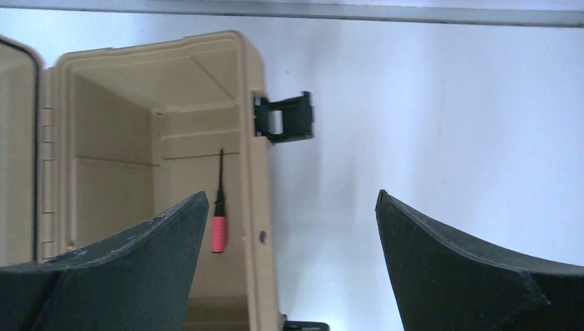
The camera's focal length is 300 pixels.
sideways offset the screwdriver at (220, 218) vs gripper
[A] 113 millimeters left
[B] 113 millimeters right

A

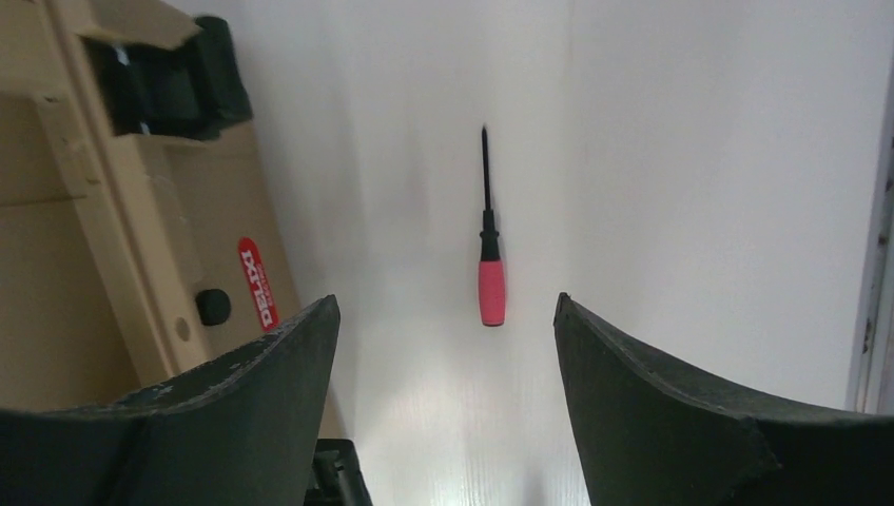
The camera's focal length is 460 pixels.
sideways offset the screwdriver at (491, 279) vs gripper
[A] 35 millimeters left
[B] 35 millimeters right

B

